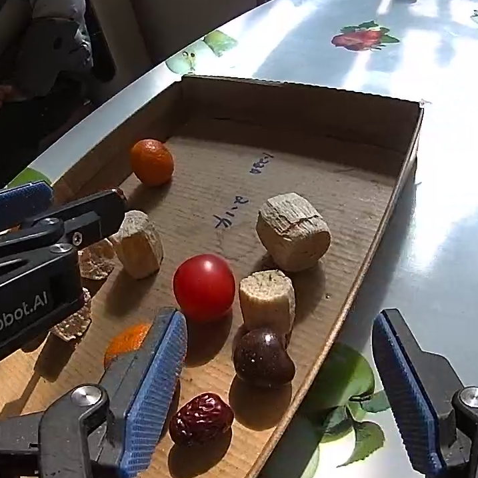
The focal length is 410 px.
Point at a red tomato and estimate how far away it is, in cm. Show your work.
Position in the image: (204, 287)
Edges: (190, 257), (219, 319)
Span in the image = sqrt((219 - 190)**2 + (319 - 257)**2) = 68 px
Real span ~ 3.2 cm
Distance = focal length * real span / span in the image = 410 * 3.2 / 68 = 19.3 cm
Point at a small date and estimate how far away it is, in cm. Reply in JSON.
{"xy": [202, 417], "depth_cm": 14.3}
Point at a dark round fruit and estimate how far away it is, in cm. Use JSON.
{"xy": [264, 354], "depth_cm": 15.5}
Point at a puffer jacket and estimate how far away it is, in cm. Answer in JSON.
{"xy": [4, 16], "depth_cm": 73.4}
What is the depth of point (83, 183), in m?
0.267
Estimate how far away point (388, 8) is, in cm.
48.1
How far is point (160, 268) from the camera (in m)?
0.224
